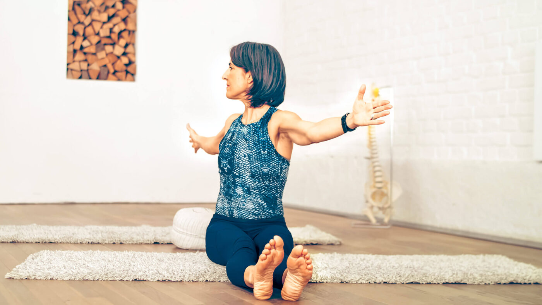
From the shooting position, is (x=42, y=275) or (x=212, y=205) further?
(x=212, y=205)

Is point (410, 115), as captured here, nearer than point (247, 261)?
No

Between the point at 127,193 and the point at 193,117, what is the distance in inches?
36.4

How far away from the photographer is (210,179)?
507 centimetres

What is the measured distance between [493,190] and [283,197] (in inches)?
87.5

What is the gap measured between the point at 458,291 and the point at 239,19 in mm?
3886

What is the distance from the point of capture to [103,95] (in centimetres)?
478

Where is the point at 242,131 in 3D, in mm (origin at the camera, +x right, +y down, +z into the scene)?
(-106, -78, 2006)

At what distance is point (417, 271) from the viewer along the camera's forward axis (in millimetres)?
2086

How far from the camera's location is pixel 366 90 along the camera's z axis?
13.5 ft

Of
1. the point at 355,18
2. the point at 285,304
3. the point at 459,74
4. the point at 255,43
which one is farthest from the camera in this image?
the point at 355,18

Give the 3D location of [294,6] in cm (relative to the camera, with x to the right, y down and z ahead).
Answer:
(23, -141, 514)

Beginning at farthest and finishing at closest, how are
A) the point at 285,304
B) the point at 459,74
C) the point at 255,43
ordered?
1. the point at 459,74
2. the point at 255,43
3. the point at 285,304

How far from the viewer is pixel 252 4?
523cm

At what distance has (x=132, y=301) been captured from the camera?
5.22ft

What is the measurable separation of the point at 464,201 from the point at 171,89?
283cm

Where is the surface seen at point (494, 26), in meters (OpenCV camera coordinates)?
(1.35, -0.76, 3.21)

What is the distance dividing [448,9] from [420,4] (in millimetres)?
284

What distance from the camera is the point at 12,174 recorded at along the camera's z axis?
450cm

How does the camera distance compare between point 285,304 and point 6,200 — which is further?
point 6,200

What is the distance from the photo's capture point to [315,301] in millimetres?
1671

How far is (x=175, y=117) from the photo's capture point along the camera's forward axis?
4.98 metres

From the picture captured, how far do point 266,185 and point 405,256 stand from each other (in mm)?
865
